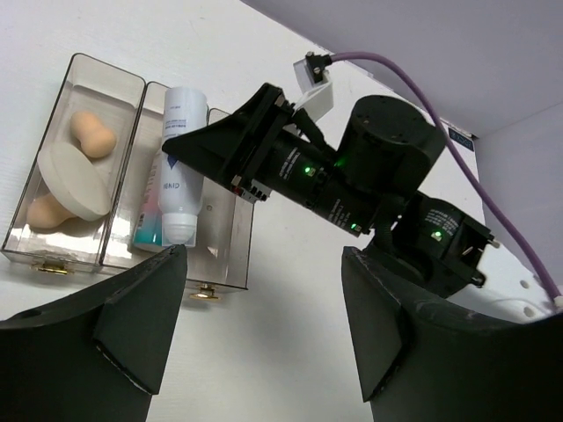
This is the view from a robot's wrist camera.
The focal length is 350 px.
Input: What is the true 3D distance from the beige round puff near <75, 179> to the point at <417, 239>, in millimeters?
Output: 319 millimeters
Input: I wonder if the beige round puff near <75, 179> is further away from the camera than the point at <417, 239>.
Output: yep
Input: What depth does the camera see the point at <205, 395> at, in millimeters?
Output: 407 millimeters
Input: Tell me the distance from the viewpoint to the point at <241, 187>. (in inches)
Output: 12.0 inches
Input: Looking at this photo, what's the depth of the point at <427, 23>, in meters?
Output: 0.654 meters
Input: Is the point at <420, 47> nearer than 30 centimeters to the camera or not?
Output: nope
